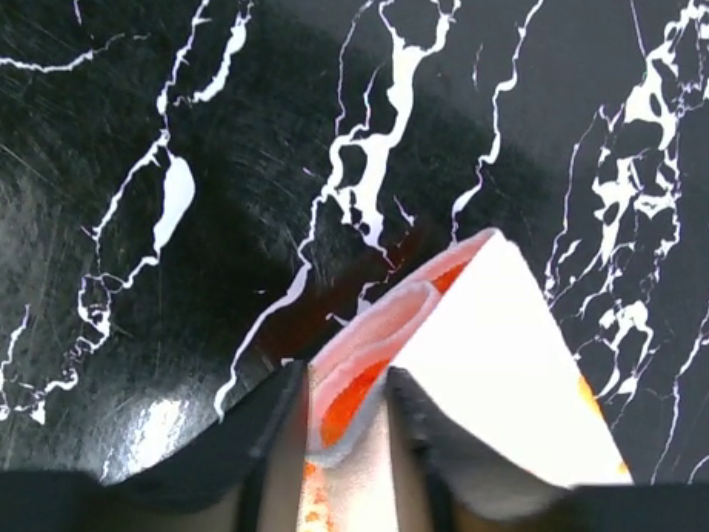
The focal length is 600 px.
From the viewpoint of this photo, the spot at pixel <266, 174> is 0.178 metres away.
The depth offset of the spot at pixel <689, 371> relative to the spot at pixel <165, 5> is 0.097 metres.
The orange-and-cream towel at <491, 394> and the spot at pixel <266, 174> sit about 0.090 metres from each other.
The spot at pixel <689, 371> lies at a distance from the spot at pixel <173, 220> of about 0.224 metres.
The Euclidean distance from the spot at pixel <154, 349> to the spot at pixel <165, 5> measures 0.094 metres.
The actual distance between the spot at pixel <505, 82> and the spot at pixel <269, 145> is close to 0.082 metres.
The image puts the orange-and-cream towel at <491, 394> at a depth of 0.166 metres.
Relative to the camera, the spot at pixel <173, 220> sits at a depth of 0.170 metres.
